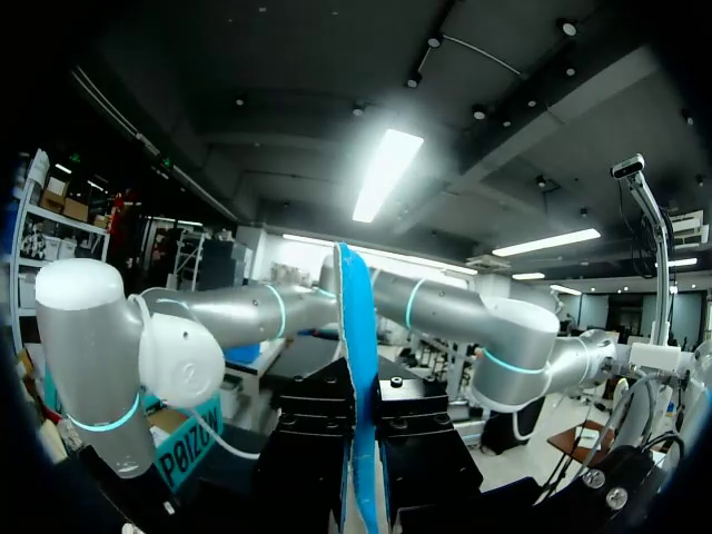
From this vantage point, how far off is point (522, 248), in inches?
Somewhere near 127.7 in.
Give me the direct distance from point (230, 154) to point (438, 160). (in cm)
Around 303.6 cm, point to point.
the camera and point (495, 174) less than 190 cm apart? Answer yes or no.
no
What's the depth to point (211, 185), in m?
I'd say 3.026 m.
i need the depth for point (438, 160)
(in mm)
The camera is 2453 mm from point (438, 160).
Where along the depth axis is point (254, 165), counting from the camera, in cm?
Around 318.6 cm.
